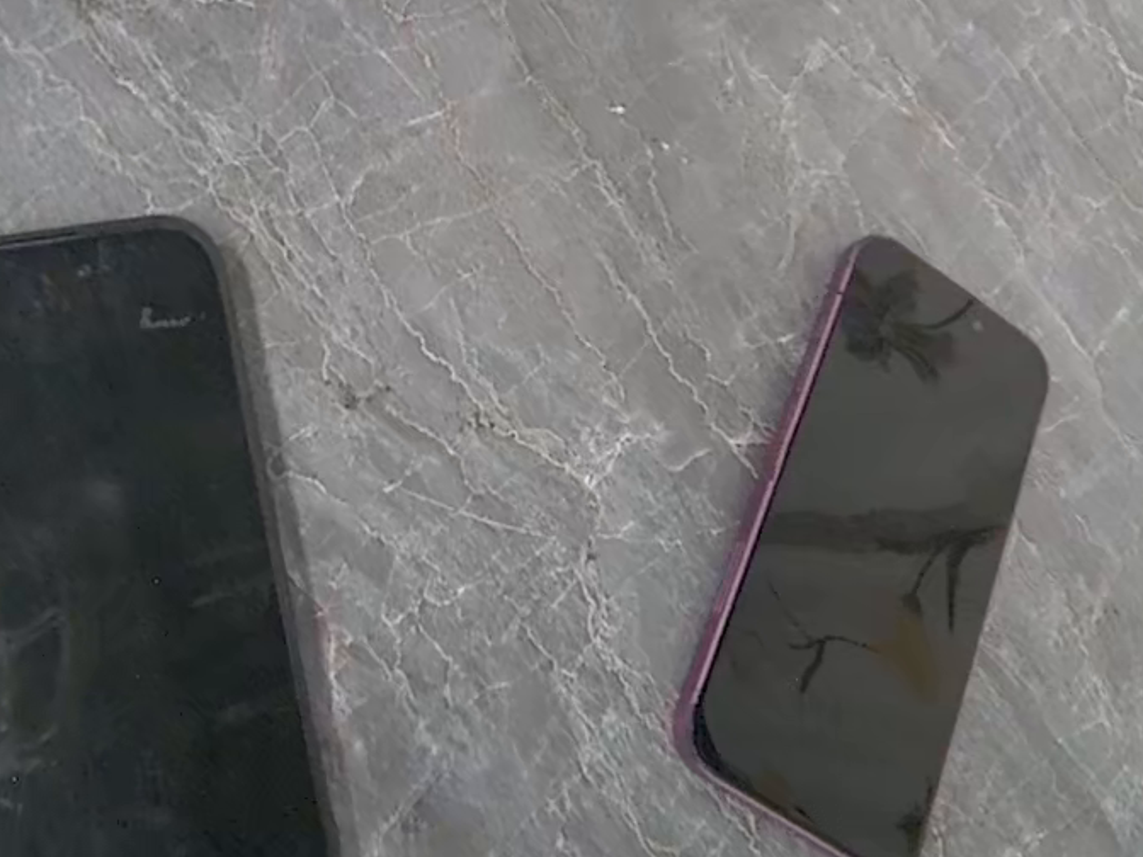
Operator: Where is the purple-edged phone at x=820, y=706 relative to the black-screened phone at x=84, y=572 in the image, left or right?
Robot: right
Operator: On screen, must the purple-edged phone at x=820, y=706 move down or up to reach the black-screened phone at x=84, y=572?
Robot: up
